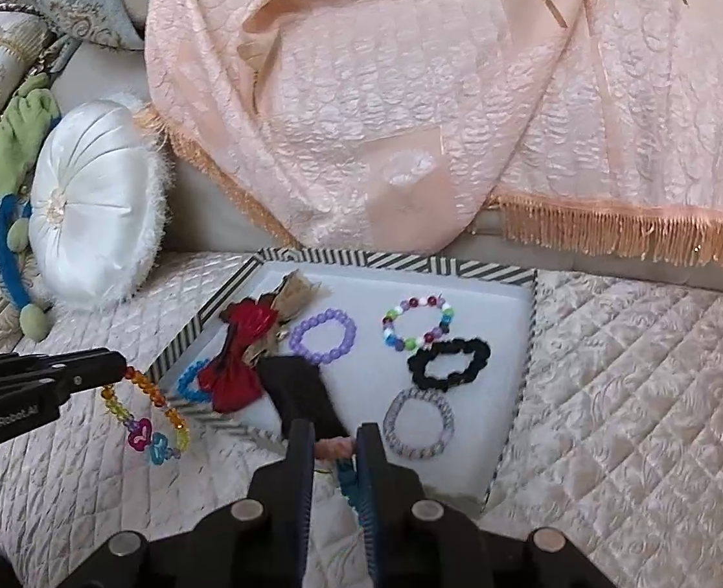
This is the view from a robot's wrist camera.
How far does the camera sit from the surface at (479, 301) in m?
Answer: ~0.38 meters
Give the depth of the surface at (533, 172) relative to the camera. In m, please.
Answer: ~0.34 meters
Judging from the image, how far is the surface at (197, 188) from the surface at (341, 373) in m?
Answer: ~0.42 meters
Let me know the depth of the surface at (60, 467). In m, please.
Answer: ~0.31 meters
